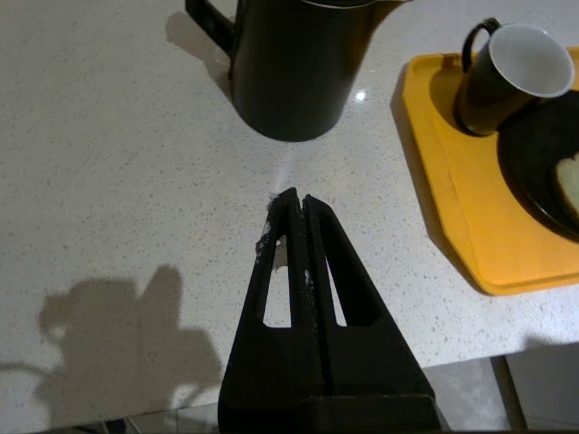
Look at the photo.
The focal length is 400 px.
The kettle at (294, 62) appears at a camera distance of 342 mm.
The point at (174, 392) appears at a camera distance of 347 mm.
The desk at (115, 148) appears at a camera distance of 414 mm.
